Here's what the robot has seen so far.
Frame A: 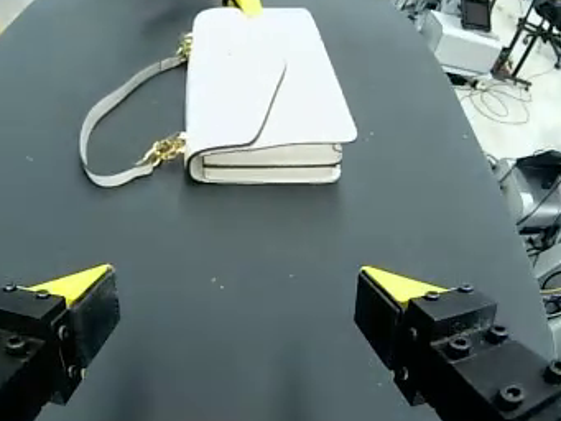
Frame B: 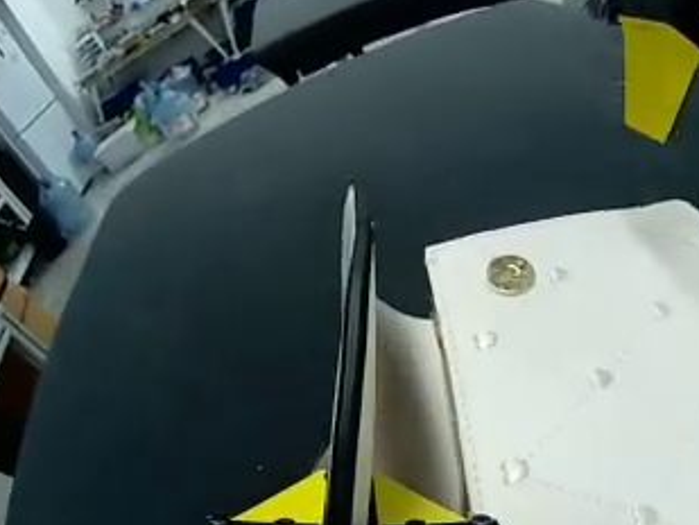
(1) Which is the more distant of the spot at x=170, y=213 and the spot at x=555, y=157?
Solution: the spot at x=170, y=213
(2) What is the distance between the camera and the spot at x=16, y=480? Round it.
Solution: around 31 cm
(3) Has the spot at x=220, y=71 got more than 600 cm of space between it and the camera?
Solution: no
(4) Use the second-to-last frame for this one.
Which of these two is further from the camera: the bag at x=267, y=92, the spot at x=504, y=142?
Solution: the spot at x=504, y=142
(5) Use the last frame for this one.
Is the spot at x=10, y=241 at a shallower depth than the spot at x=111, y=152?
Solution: yes
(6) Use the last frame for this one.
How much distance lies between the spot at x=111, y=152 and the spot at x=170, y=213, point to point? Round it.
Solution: around 380 cm
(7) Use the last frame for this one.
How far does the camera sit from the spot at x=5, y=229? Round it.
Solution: around 300 cm
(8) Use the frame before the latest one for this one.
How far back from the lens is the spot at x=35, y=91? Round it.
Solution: around 32 cm
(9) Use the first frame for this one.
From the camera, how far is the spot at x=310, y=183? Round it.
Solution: around 31 cm
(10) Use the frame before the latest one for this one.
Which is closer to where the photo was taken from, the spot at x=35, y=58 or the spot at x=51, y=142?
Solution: the spot at x=51, y=142
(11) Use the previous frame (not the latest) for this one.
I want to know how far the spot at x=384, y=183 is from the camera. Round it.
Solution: around 32 cm
